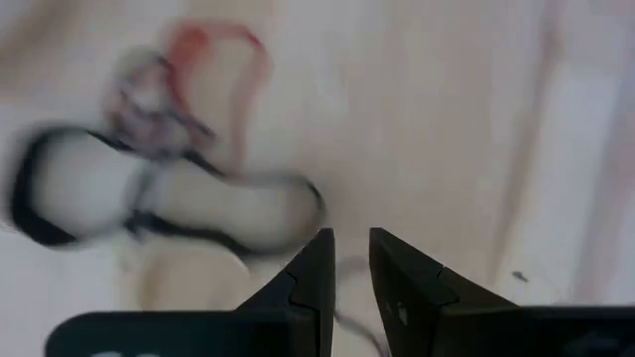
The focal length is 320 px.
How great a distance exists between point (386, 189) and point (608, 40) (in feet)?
0.49

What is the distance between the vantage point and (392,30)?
0.17m

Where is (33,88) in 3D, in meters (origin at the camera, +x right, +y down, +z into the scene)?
(-0.144, -0.047, 0.160)

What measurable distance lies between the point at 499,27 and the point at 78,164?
231 millimetres

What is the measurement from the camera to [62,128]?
0.527 feet

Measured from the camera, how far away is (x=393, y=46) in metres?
0.17

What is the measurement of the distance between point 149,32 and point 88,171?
0.252 feet

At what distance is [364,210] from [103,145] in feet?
0.45

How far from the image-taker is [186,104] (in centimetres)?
16.4

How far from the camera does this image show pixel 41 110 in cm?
16.0

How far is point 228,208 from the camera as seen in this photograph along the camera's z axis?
166 millimetres

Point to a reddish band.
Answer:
(213, 59)

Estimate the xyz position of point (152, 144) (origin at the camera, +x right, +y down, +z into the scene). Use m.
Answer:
(-0.085, -0.019, 0.162)

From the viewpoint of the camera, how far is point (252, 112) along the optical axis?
0.17 meters

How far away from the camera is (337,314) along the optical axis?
0.17m
